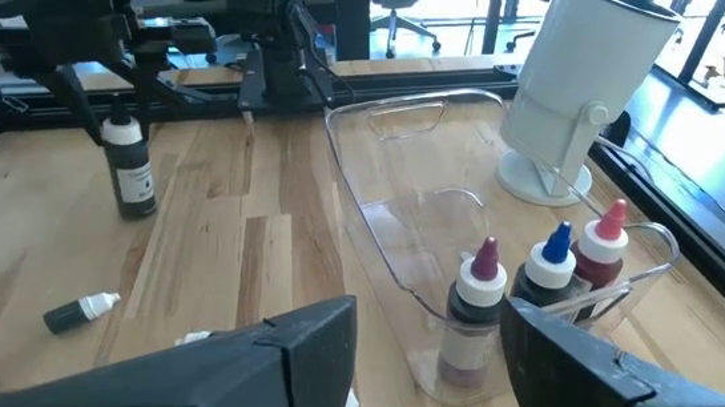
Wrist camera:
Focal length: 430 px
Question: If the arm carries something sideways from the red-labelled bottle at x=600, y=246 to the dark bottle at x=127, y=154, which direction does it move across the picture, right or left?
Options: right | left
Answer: left

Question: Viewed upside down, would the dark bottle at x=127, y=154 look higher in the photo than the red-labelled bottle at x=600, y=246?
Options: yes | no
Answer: no

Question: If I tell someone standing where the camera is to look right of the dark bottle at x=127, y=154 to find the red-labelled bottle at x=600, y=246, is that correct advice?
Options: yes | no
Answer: yes

